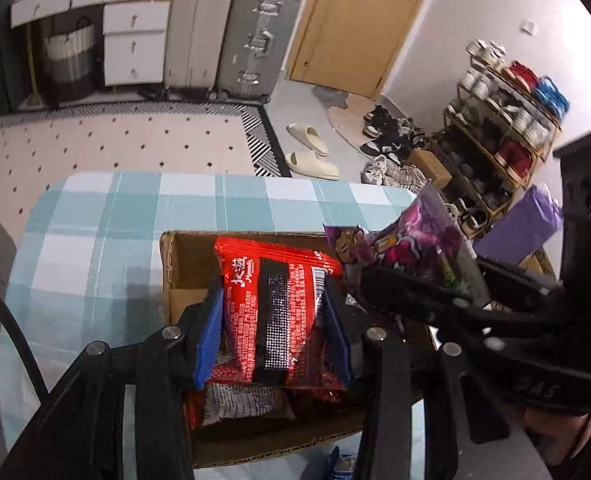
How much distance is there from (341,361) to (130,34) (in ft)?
4.94

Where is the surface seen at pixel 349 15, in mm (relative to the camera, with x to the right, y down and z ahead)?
(467, -1709, 1441)

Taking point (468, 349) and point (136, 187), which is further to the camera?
point (136, 187)

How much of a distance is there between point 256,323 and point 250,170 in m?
1.01

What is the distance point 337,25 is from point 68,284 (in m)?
2.22

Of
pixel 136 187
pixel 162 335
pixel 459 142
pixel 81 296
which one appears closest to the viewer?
pixel 162 335

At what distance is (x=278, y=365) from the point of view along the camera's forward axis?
9.5cm

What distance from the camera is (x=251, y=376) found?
0.09 metres

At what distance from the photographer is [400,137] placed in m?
1.53

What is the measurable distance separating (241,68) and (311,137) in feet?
1.80

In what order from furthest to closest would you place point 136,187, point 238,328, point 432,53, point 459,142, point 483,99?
point 432,53 → point 459,142 → point 483,99 → point 136,187 → point 238,328

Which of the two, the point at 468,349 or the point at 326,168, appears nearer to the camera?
the point at 468,349

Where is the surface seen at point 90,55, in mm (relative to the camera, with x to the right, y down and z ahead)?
(-1121, -1000, 822)

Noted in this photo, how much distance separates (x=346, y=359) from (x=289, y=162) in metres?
1.11

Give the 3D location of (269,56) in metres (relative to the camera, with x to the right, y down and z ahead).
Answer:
(-0.126, -0.981, 1.152)

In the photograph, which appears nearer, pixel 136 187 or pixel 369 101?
pixel 136 187

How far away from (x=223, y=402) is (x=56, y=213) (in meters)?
0.30

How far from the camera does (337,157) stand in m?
1.32

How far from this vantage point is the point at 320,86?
6.374ft

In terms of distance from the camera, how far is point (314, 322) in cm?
10.6

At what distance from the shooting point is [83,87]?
92.3 cm

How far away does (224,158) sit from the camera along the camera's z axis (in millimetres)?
1041

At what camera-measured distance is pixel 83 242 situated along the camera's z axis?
22.6 cm
